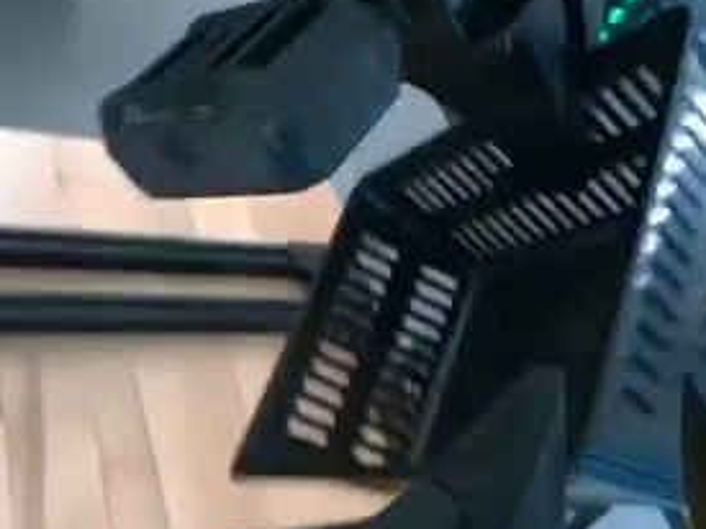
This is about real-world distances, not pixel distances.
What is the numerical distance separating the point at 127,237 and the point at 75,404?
0.134 m

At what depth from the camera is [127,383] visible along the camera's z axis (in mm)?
578

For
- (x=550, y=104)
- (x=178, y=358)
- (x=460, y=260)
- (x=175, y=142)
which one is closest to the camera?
(x=175, y=142)

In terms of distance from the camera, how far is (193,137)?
18.0 cm

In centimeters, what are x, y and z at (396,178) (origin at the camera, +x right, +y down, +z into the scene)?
(1.7, -3.0, 29.4)

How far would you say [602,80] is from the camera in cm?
22.9

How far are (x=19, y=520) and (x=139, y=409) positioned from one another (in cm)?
10.1

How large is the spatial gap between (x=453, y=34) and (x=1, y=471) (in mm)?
412

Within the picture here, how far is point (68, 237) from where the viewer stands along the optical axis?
2.016 ft

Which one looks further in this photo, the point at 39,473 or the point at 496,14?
the point at 39,473

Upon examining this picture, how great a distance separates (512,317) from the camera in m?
0.284

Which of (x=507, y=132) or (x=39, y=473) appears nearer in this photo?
(x=507, y=132)

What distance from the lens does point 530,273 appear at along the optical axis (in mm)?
284

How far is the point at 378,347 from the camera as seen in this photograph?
290mm

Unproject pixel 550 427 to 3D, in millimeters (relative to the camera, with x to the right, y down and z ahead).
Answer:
(21, 17, 84)

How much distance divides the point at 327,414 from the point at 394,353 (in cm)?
3.2

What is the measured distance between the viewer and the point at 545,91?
0.727 feet

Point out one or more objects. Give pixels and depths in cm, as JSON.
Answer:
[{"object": "black basket", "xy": [481, 281], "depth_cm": 29.8}]
